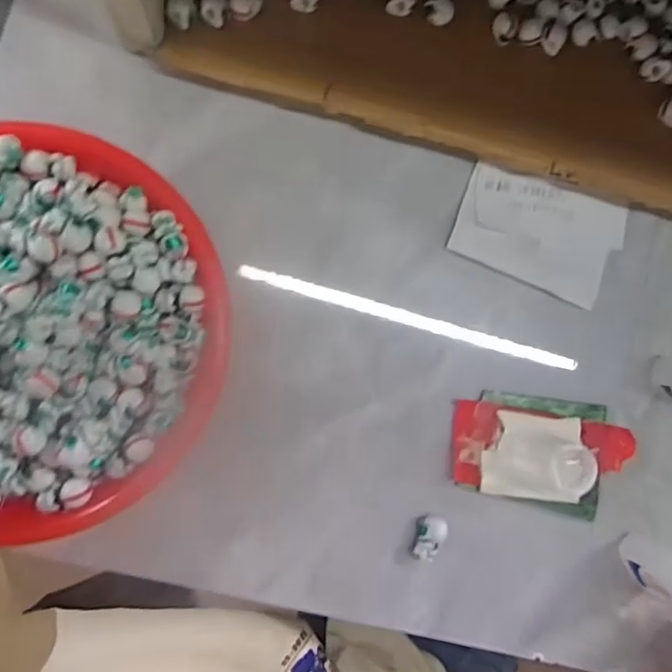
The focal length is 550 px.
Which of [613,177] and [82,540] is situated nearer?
[82,540]

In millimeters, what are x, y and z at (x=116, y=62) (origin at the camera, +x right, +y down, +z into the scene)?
(-122, -152, 298)

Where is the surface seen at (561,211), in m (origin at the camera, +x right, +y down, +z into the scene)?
(0.137, -0.076, 0.334)

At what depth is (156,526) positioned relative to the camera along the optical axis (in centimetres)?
30.6

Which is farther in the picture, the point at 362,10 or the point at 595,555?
the point at 595,555

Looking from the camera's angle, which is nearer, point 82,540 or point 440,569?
point 82,540

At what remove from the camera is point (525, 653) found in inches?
13.12

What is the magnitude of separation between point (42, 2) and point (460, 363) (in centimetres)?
30.7

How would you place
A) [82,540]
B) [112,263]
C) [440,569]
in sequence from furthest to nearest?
[440,569]
[82,540]
[112,263]

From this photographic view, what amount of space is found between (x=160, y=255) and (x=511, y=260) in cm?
20.2

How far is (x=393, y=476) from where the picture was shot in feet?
1.064

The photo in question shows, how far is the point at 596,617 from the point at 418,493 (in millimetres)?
133

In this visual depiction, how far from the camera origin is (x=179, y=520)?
0.309 meters

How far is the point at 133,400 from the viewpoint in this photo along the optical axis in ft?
0.894

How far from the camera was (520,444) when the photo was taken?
12.91 inches

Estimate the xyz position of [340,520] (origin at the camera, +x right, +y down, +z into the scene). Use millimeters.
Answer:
(3, 104, 320)

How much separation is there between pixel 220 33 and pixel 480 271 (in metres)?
0.197

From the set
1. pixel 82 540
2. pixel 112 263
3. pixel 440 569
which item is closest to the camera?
pixel 112 263

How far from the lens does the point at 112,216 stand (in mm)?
267

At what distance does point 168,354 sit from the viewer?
0.907 feet

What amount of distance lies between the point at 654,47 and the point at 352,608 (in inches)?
14.48

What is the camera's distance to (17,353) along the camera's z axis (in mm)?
246

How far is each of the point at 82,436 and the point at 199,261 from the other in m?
0.100
